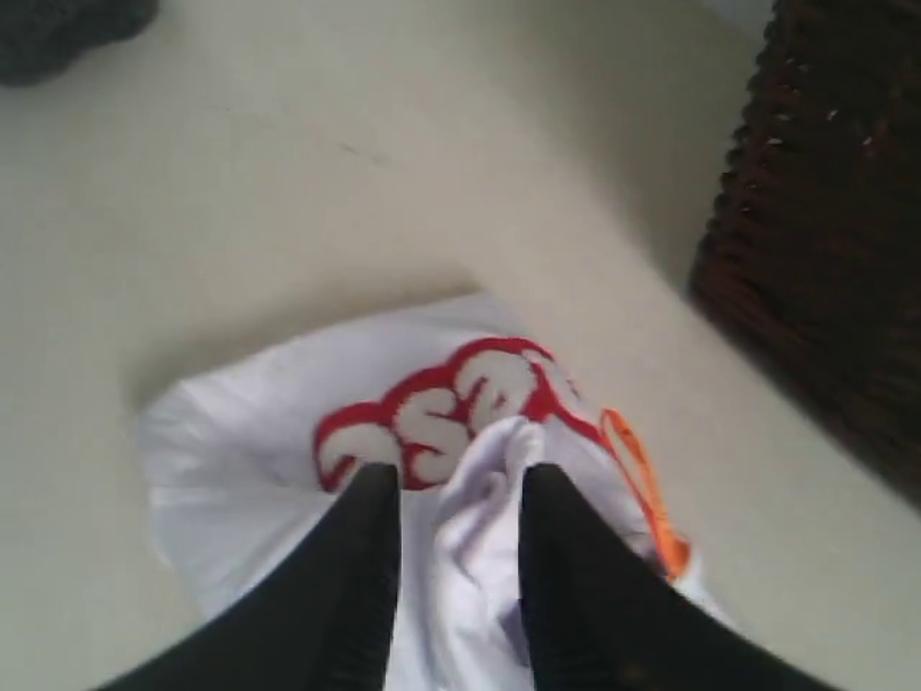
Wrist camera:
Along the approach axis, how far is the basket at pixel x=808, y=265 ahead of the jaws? About 18cm
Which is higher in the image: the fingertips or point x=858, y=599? The fingertips
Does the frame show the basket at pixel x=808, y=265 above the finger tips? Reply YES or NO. YES
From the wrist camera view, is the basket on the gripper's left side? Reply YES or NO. NO
